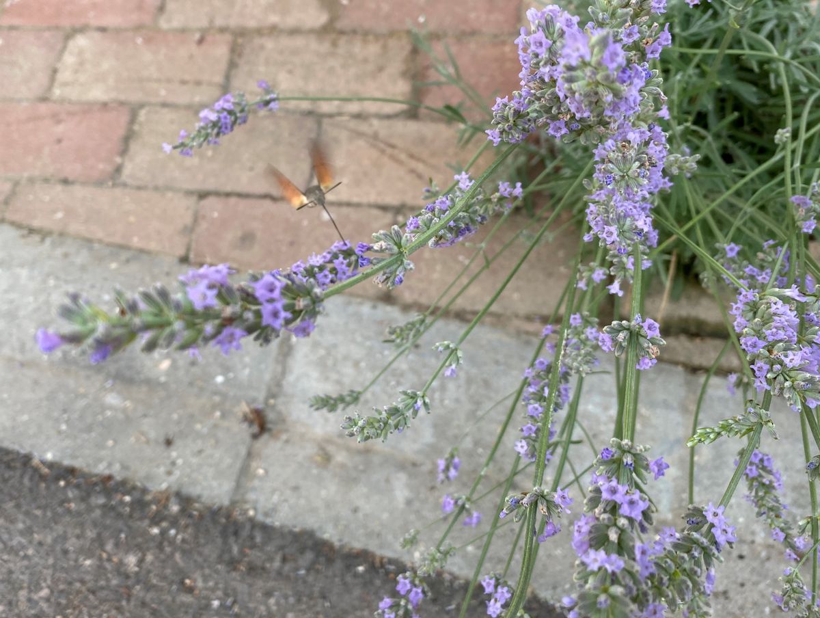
- Need the farther of the hummingbird hawk-moth and the green flower stem seen at (542, 455) from the camera.
- The hummingbird hawk-moth.
- What's the camera depth reading for the red brick seen at (278, 233)?
- 80.3 cm.
- Work out how far point (370, 213) is from the camera's viewpoint.
- 79.8 cm.
